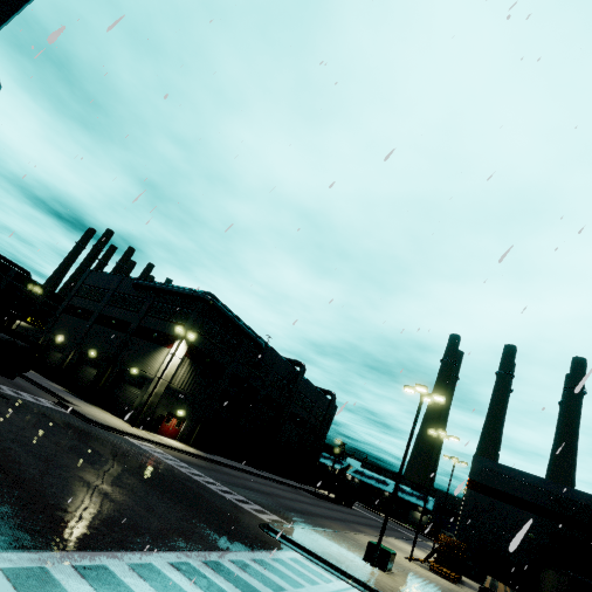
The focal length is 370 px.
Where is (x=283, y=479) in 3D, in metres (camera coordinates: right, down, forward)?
(-1.83, 27.59, 54.87)

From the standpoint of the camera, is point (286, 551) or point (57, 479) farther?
point (286, 551)

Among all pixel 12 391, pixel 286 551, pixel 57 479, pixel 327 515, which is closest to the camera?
pixel 57 479

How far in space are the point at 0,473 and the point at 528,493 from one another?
136 ft

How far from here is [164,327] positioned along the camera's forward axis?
40.5m

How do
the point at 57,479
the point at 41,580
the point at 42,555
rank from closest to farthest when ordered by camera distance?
the point at 41,580 → the point at 42,555 → the point at 57,479

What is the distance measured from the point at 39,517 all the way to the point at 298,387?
4676cm

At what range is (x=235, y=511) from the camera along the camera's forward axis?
62.2 ft

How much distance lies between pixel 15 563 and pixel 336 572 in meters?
13.1

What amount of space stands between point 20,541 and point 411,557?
28084mm

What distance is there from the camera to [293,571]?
13.2 meters

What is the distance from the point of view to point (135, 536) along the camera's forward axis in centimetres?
1015

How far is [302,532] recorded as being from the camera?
19676 mm

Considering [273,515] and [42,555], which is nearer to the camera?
[42,555]

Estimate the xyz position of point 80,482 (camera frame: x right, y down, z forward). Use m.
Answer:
(-7.38, 6.43, 12.69)

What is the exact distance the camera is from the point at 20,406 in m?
21.6

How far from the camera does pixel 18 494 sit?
377 inches

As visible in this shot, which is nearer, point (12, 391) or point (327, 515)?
point (12, 391)

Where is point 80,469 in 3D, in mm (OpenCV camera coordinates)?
(-8262, 6701, 14222)

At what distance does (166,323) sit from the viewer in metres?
40.7

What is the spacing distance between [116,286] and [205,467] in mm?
27912

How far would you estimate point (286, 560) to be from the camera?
14.1m

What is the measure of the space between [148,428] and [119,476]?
2187 cm
